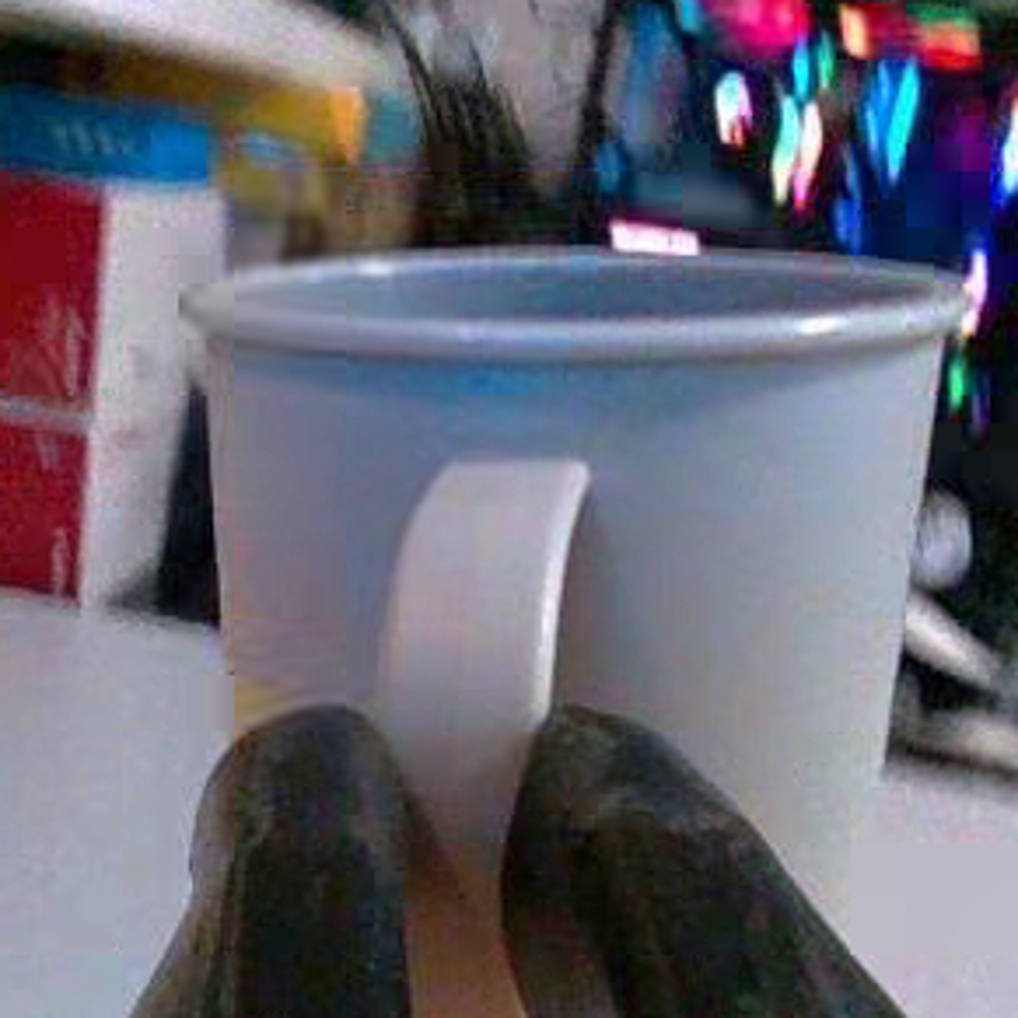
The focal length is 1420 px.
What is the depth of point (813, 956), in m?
0.068
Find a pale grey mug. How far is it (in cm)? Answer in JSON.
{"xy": [557, 536], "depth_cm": 10.3}
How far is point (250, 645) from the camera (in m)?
0.141
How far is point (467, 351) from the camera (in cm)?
11.0
